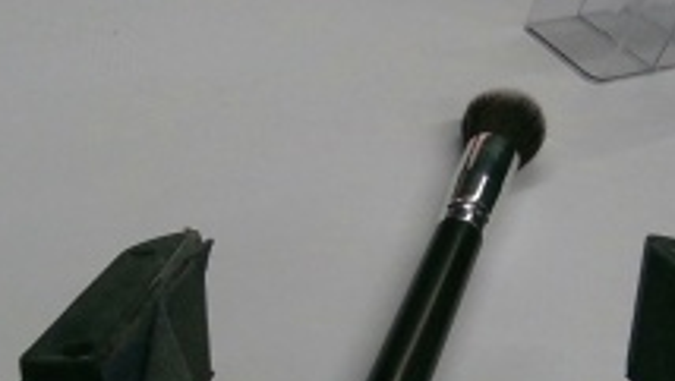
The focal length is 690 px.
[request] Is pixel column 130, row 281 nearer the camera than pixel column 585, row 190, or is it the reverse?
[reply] pixel column 130, row 281
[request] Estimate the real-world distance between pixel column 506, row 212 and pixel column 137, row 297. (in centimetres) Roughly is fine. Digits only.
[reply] 20
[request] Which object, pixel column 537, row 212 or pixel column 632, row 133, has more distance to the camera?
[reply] pixel column 632, row 133
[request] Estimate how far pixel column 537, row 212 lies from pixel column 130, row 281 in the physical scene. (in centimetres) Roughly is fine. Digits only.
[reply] 20
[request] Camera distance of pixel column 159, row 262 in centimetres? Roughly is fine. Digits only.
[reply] 9
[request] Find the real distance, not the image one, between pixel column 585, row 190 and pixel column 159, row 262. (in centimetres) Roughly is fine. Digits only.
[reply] 22
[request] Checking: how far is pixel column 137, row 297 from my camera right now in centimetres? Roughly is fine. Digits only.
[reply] 8
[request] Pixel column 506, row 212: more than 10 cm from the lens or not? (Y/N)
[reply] Y
